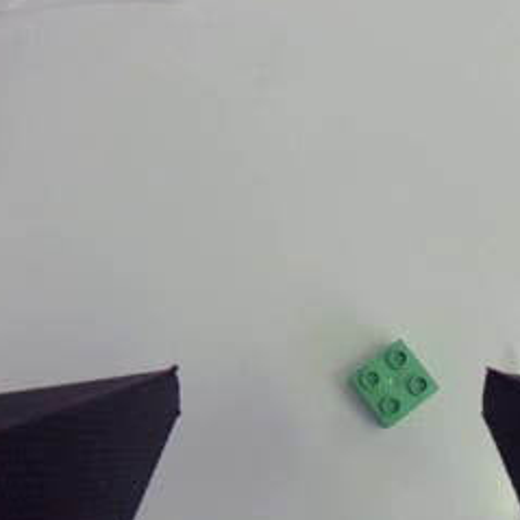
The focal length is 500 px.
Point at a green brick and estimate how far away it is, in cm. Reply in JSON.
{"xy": [392, 381], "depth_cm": 22.8}
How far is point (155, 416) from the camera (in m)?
0.09
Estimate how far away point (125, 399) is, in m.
0.08
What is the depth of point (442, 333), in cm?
25.4
